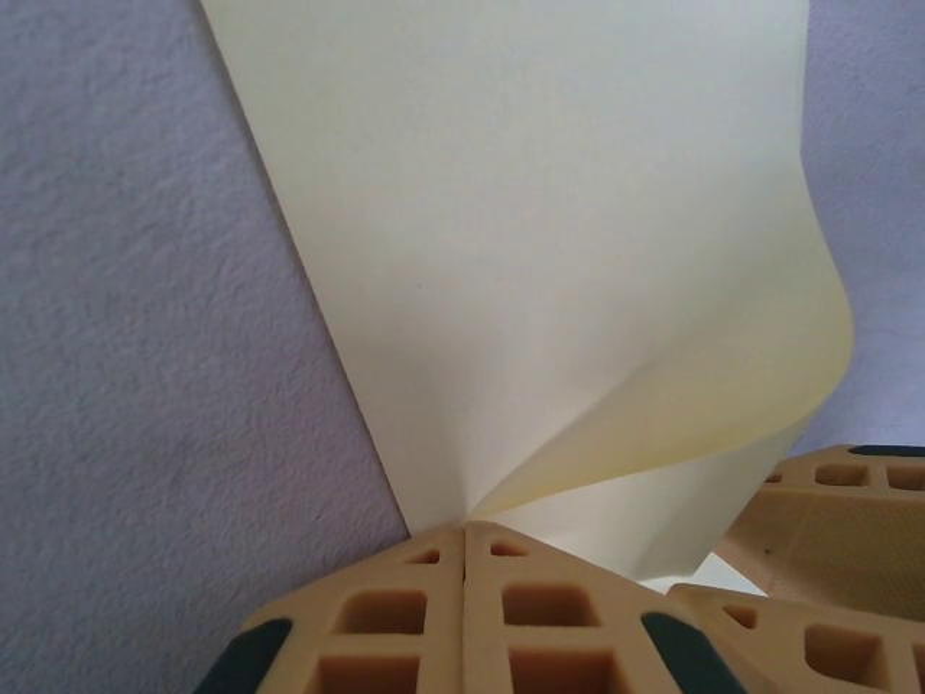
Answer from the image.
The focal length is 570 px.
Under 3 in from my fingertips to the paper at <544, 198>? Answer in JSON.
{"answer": true}

